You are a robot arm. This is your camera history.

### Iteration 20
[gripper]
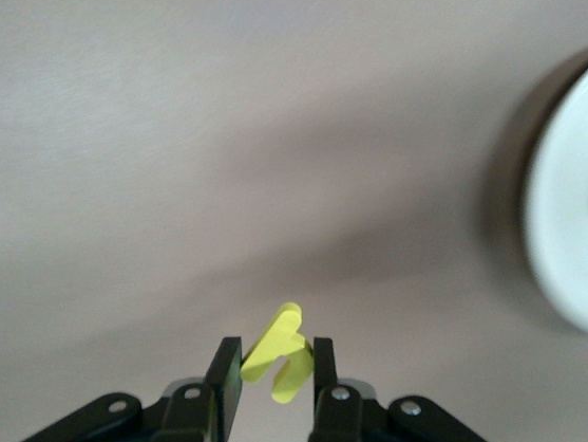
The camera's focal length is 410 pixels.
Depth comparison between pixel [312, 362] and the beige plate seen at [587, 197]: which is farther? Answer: beige plate seen at [587, 197]
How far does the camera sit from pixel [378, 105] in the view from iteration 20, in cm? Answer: 23.2

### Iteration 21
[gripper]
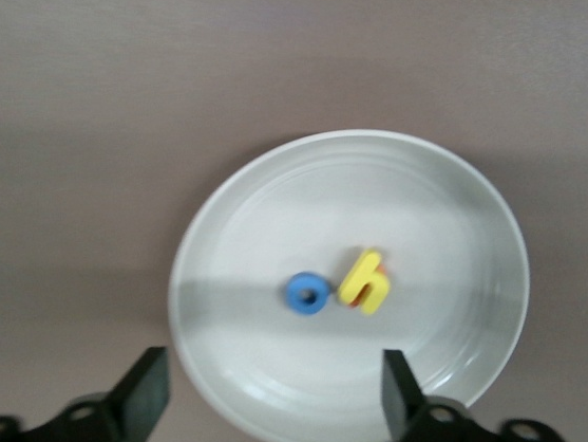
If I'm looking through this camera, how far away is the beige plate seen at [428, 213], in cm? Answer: 23.2
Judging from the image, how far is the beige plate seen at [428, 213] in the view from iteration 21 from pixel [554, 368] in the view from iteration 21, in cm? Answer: 14.8
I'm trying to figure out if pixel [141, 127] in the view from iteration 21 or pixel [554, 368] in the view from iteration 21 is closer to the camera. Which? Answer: pixel [141, 127] in the view from iteration 21
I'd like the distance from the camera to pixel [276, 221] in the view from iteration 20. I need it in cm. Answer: 24.7
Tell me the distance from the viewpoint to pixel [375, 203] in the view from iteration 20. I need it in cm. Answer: 24.7
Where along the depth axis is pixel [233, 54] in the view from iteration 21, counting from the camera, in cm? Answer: 21.4
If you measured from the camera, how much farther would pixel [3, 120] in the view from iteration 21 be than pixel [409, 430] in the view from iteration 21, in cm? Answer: 12.0
